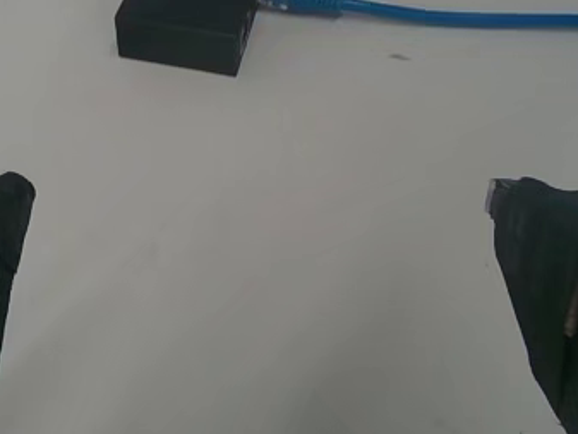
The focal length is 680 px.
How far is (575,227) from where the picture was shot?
8.4cm

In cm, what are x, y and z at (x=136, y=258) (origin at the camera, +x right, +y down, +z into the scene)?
(-4.1, 1.1, 18.1)

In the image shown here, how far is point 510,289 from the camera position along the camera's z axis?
0.333ft

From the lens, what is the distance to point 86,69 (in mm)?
225

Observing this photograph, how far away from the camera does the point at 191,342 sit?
16.3 cm

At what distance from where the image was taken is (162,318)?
0.548ft

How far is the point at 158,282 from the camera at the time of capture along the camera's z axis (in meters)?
0.176

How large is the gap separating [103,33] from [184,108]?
0.048m

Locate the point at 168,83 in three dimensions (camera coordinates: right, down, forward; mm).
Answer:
(-41, -46, 225)

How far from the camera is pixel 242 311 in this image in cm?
17.0

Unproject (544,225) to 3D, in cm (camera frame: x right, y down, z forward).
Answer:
(3.2, 0.1, 9.1)

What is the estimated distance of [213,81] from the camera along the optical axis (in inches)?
8.93

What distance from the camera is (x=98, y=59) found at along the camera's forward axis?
0.228 metres
